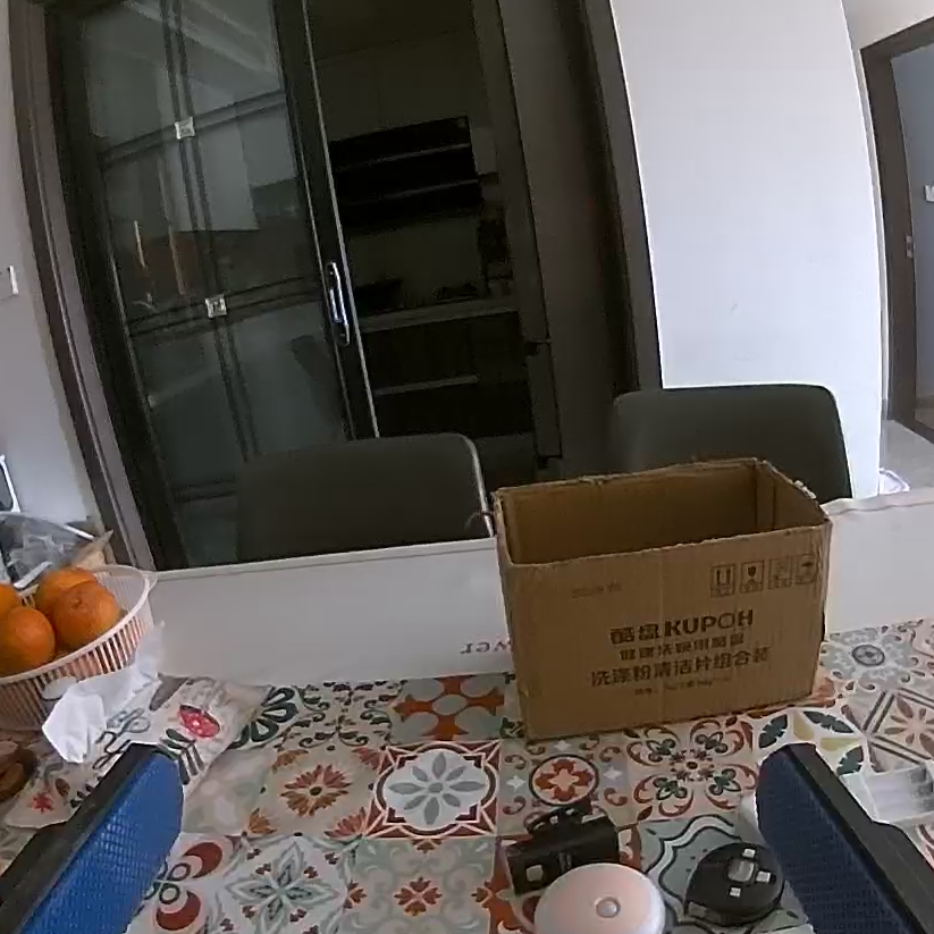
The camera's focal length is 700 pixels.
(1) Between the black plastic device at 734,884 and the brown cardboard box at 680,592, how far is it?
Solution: 194 millimeters.
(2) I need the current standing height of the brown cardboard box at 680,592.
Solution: 150 millimeters.
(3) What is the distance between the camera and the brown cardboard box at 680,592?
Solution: 448 millimeters.
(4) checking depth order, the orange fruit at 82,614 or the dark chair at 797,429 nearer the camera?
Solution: The orange fruit.
